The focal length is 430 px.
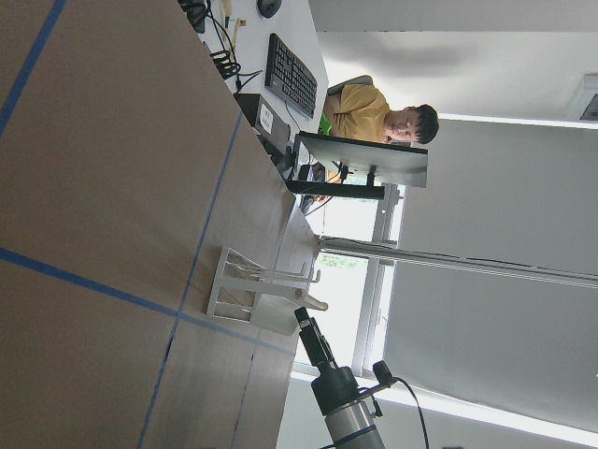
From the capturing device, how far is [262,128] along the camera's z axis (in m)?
1.037

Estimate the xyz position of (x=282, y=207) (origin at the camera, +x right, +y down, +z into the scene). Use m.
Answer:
(-0.044, -0.052, 1.135)

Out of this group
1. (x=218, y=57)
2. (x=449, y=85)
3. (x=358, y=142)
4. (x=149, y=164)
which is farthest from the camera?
(x=449, y=85)

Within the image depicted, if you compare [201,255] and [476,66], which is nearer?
[201,255]

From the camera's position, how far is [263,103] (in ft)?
3.354

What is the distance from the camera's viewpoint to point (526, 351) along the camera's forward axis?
2.312 m

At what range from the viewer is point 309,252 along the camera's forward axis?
57.03 inches

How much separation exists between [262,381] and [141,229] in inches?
27.52

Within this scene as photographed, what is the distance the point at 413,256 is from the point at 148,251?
101.5cm

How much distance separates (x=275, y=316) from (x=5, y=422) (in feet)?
1.417

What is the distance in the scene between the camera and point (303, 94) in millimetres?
1447

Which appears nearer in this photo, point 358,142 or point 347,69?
point 358,142

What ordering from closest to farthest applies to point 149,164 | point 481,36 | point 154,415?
point 149,164 → point 154,415 → point 481,36

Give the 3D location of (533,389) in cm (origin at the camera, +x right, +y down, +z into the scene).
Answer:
(121.3, 84.4, 225.0)

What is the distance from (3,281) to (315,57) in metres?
1.384

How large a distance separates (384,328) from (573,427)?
108.3cm

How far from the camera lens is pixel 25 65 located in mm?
401

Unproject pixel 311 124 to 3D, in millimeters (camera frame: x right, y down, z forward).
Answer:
(46, -388, 1651)

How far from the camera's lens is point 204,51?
0.687 metres

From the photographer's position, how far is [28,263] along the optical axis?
0.429 m

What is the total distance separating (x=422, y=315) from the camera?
2.509 meters

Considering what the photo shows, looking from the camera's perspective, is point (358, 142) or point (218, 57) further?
point (358, 142)

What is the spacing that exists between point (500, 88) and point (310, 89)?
58.92 inches
